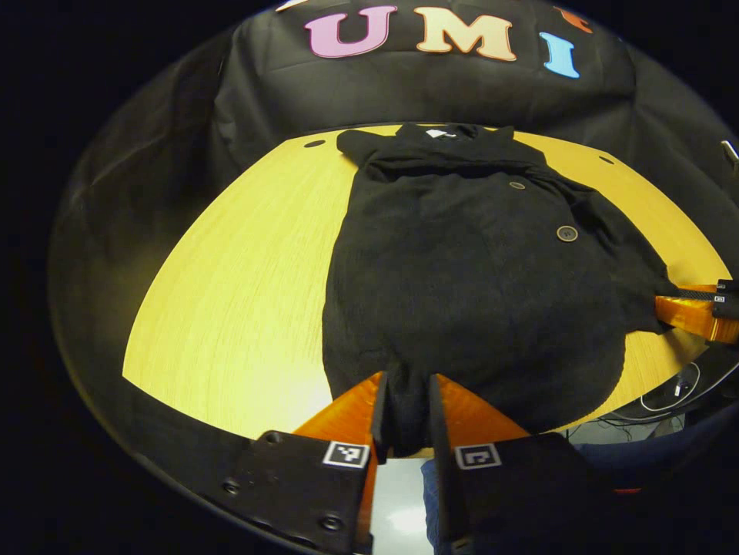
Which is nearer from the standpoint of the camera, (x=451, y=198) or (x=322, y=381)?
(x=322, y=381)

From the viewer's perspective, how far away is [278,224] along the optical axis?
0.255 m

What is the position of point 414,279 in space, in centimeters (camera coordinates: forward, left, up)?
(16.4, -3.1, -0.2)

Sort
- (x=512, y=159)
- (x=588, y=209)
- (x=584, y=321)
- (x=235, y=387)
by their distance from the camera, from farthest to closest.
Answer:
(x=512, y=159) → (x=588, y=209) → (x=235, y=387) → (x=584, y=321)

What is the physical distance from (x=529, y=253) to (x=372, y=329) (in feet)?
0.433

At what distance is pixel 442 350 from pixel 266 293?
14.4cm

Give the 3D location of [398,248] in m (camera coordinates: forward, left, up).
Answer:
(0.187, -0.022, 0.025)

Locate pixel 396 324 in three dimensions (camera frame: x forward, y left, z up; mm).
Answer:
(143, -15, -32)

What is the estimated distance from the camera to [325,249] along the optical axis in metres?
0.214

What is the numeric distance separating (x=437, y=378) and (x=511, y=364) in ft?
0.145

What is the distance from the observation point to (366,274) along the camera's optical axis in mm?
174

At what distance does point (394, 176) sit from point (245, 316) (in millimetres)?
229

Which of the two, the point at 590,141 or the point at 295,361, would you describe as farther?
the point at 590,141

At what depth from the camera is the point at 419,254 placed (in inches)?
7.06

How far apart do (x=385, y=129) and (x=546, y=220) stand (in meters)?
0.508

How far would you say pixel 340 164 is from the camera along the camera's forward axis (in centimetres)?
35.1

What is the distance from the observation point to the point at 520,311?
0.129m

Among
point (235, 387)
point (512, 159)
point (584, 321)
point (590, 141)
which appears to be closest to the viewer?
point (584, 321)

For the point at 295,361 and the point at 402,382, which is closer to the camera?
the point at 402,382

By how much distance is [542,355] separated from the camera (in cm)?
10.8

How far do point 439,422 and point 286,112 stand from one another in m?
0.968

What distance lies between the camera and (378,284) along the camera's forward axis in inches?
6.55

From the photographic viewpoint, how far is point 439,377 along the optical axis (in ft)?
0.379
